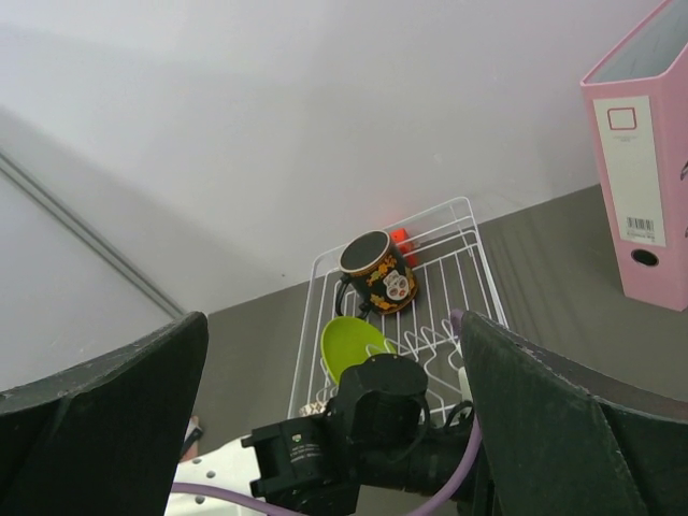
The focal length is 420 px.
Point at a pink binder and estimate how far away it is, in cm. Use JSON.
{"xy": [636, 88], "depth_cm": 36.7}
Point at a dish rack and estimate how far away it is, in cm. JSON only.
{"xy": [453, 269], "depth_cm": 77.0}
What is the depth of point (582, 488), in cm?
7.5
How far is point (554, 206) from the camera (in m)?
0.76
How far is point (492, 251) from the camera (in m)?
0.76
